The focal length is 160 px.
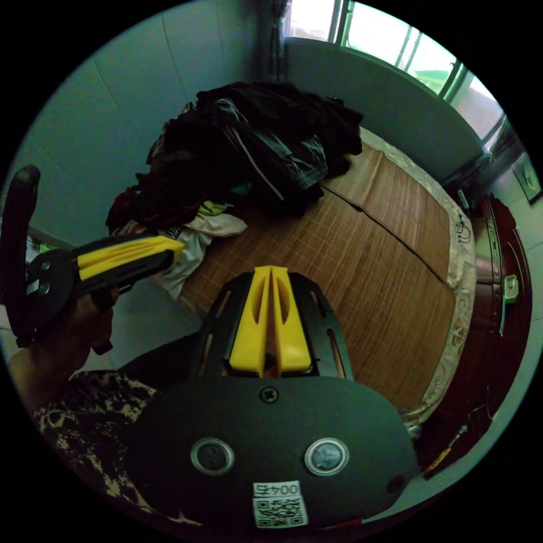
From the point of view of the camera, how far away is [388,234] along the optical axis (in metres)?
0.811

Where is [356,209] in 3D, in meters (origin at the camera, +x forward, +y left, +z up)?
(0.835, -0.504, 0.394)

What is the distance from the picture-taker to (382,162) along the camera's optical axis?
932 mm

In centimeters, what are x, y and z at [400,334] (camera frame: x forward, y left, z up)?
(70.4, -74.8, -35.0)

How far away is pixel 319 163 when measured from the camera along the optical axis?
709 mm

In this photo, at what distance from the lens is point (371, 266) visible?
0.774 m

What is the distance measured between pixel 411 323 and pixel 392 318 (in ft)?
0.599

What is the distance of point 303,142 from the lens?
25.29 inches

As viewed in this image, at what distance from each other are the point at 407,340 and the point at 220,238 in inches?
49.09

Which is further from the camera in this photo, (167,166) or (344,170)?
(344,170)

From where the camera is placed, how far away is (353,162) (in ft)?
2.995

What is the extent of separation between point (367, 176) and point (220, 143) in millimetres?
982

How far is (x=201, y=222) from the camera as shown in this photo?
0.668 metres

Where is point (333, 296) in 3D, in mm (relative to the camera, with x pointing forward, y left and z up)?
(744, -299, -106)

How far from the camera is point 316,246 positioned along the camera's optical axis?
2.600 feet

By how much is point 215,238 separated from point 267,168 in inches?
17.41

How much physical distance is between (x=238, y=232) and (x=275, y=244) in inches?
7.83

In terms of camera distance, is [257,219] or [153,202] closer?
[153,202]

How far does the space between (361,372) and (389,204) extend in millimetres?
1073

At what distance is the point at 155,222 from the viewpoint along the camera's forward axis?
55.1cm
